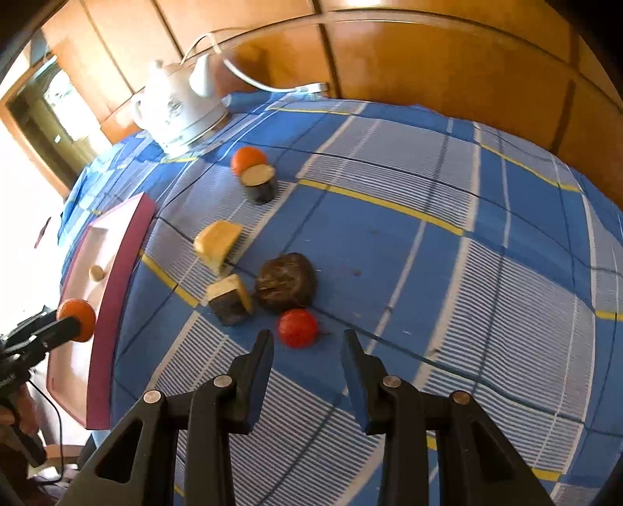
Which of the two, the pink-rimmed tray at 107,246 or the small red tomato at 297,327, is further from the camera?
The pink-rimmed tray is deeper.

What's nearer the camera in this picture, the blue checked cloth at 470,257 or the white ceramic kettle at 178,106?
Should be the blue checked cloth.

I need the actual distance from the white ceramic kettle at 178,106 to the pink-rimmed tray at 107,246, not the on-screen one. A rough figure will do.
My estimate is 0.25 meters.

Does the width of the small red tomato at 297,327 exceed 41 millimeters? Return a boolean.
false

